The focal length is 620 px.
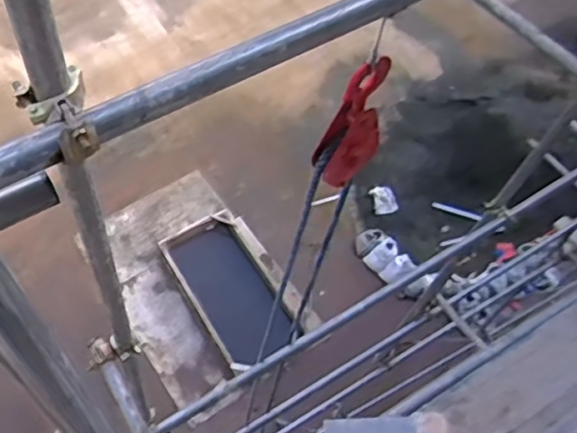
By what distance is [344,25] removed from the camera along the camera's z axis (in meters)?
0.90

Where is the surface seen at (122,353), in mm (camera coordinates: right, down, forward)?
(-433, 351, 1579)

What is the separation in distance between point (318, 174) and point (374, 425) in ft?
2.36

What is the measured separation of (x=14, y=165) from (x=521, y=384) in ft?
4.45

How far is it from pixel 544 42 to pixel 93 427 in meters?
2.16

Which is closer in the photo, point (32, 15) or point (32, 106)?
point (32, 15)

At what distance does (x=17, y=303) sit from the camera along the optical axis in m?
0.44

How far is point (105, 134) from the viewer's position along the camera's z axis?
74.6 cm

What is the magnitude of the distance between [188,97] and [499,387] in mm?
1191

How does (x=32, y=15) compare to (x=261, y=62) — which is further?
(x=261, y=62)

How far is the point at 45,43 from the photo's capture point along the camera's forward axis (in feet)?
2.15

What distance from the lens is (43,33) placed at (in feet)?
2.12

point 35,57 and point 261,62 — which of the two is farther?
point 261,62

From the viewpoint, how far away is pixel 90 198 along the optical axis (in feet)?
3.12

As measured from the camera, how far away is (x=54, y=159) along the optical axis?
0.73m

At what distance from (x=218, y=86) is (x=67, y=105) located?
19.5 centimetres

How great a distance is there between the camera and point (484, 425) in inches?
61.68

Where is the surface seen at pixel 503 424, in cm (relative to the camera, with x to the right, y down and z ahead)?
(50.2, 49.1, 157.5)

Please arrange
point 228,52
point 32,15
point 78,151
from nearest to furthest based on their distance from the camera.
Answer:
1. point 32,15
2. point 78,151
3. point 228,52

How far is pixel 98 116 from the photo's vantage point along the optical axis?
727mm

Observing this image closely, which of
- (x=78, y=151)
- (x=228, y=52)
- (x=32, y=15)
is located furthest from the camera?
(x=228, y=52)

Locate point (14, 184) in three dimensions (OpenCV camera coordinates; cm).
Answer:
(-33.5, -3.9, 72.3)

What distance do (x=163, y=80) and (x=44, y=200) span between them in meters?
0.22
